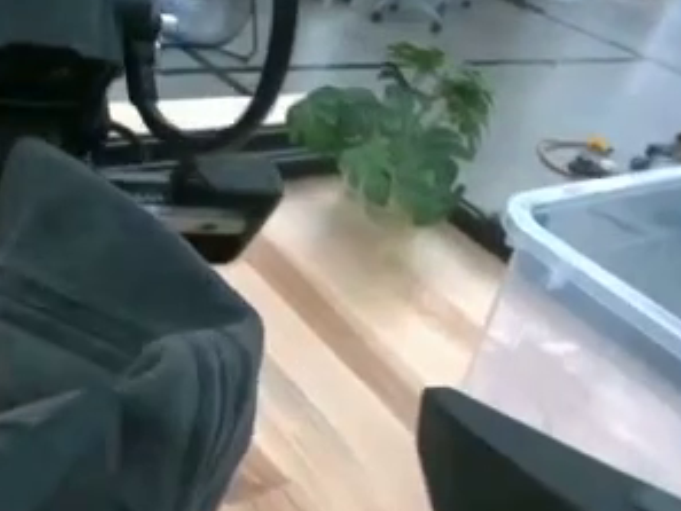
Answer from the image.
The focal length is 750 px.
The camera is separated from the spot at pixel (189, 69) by 321.0 centimetres.
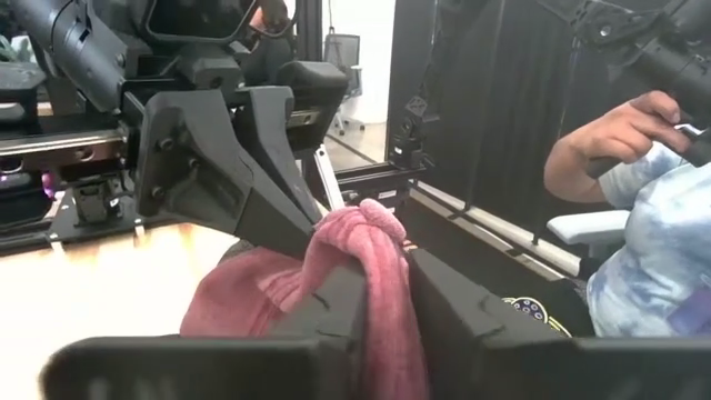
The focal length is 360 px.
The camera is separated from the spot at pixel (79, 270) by 48.7 centimetres.
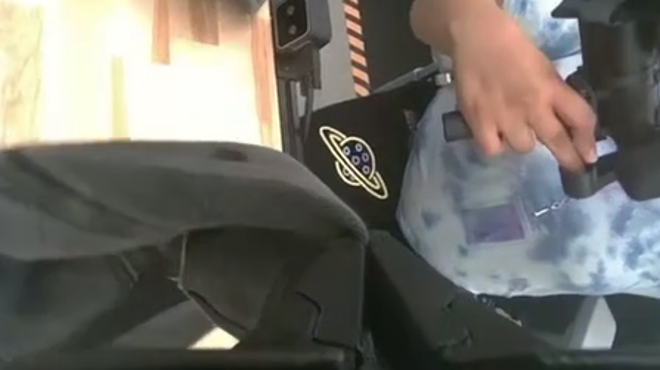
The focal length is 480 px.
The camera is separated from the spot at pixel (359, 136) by 88.1 centimetres.
